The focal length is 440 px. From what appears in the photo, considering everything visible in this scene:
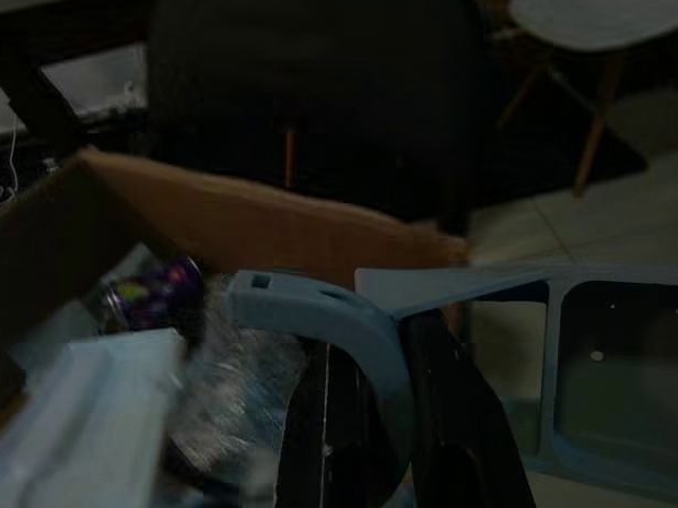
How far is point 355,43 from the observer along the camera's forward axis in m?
0.488

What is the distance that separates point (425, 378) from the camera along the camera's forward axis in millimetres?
71

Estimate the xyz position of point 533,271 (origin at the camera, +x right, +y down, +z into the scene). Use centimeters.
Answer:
(4.5, 0.4, 10.2)

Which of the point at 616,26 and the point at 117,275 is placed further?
the point at 616,26

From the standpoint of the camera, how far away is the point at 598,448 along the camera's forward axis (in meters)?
0.110

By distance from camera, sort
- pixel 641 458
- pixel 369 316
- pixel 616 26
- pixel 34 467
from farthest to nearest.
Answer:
1. pixel 616 26
2. pixel 34 467
3. pixel 641 458
4. pixel 369 316

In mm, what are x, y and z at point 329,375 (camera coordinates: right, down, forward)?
(-1, 20, 74)

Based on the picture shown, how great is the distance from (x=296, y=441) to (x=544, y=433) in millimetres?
70

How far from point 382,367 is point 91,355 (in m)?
0.283

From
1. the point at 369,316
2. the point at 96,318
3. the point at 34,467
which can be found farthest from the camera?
the point at 96,318

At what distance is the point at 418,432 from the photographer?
0.228ft

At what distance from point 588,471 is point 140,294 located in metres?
0.456

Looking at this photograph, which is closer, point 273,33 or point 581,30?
point 273,33

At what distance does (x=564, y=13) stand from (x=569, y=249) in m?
0.545

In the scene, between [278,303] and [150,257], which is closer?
[278,303]

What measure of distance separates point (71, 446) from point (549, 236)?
3.812 feet

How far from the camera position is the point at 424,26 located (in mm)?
463

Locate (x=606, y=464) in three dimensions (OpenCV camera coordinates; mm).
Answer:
(66, 52, 110)

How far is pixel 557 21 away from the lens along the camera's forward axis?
0.920m

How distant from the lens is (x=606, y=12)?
2.950 feet

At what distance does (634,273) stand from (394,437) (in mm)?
72

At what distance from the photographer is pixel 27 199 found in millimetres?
445

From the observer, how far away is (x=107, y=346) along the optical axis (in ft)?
0.987
